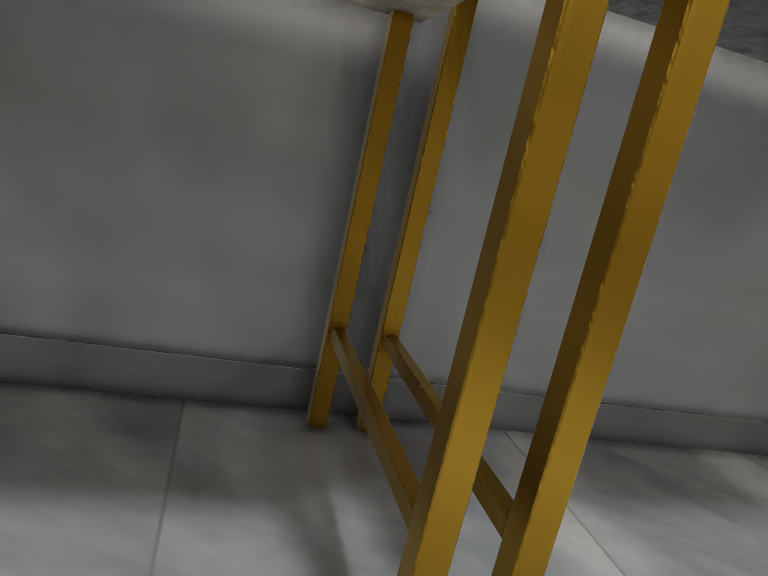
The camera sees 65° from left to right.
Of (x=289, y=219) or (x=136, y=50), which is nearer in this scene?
(x=136, y=50)

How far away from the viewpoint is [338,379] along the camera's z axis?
107.4cm

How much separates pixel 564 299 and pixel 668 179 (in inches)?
28.46

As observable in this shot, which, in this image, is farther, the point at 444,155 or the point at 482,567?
the point at 444,155

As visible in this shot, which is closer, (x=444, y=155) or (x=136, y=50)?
(x=136, y=50)

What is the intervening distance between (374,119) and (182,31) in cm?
30.6

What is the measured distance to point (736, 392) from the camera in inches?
51.41

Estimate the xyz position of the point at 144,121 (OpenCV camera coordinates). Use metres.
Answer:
(-0.357, -0.249, 0.900)

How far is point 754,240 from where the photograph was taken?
1208 mm

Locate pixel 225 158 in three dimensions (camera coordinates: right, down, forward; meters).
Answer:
(-0.247, -0.202, 0.940)

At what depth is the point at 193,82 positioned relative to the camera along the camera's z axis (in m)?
0.901

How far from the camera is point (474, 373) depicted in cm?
45.0

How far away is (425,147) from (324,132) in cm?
16.5

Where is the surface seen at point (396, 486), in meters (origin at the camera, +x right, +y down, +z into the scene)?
(0.012, 0.189, 0.574)

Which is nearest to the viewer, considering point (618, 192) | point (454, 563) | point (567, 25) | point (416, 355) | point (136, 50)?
point (567, 25)

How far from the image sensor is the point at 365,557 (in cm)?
73.1

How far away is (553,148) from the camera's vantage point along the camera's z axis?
416 mm

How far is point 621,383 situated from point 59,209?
3.514 ft

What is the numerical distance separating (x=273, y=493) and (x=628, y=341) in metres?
0.767

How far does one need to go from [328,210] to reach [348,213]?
0.051m

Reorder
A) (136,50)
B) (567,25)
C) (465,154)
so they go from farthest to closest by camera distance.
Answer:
(465,154) → (136,50) → (567,25)

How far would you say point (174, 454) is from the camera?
2.806ft

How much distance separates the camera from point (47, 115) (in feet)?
2.853
